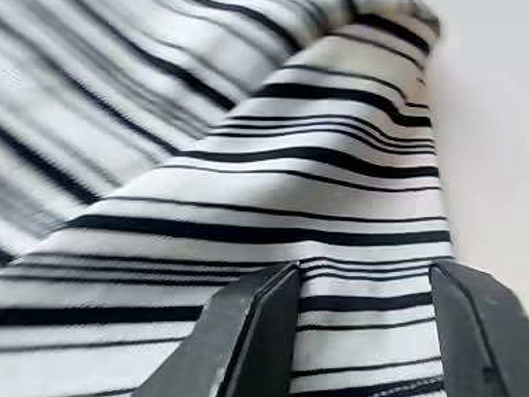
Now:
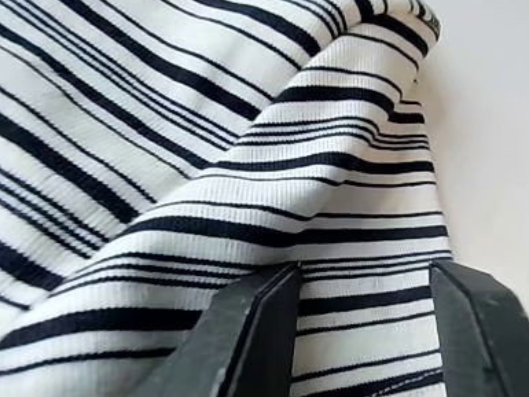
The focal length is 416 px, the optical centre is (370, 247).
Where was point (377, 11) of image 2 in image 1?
moved
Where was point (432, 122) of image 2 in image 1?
moved
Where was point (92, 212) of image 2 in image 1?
moved
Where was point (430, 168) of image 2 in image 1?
moved
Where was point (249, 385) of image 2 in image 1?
on the gripper
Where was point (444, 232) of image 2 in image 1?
moved
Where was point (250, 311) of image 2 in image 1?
on the gripper
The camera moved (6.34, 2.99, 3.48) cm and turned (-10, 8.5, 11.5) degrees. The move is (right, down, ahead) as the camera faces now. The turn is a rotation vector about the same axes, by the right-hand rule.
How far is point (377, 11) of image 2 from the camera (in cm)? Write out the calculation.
Match in image 1: it moved, so can't triangulate
Estimated depth ≈ 11.3 cm
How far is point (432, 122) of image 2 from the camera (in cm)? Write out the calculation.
Match in image 1: it moved, so can't triangulate
Estimated depth ≈ 12.9 cm
